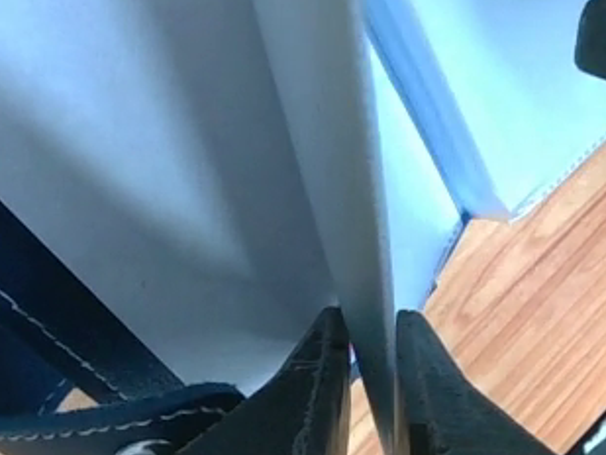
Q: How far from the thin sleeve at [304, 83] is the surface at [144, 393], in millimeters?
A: approximately 52 millimeters
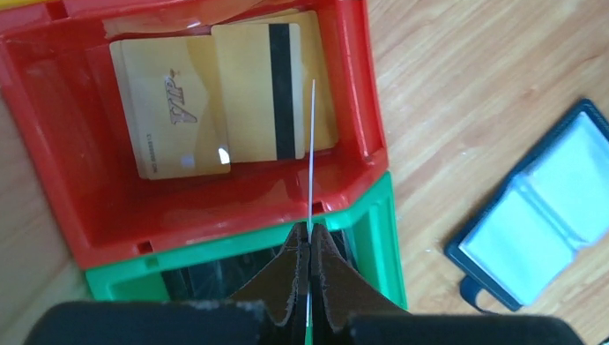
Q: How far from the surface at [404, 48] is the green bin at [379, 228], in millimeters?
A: approximately 122 millimeters
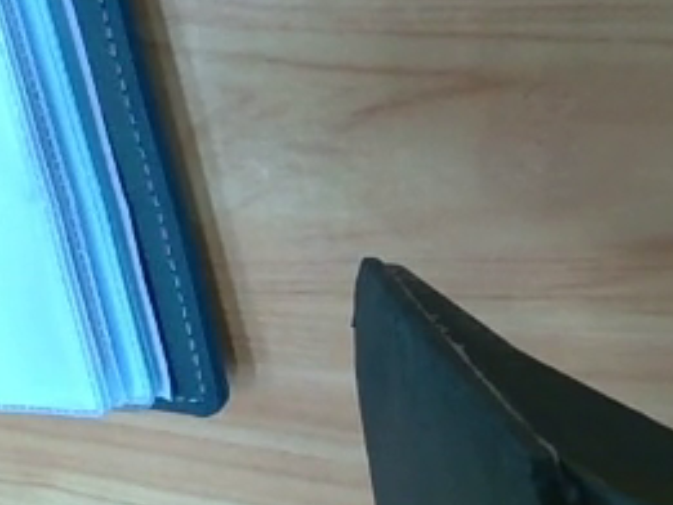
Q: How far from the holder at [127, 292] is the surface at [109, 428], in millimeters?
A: approximately 41 millimeters
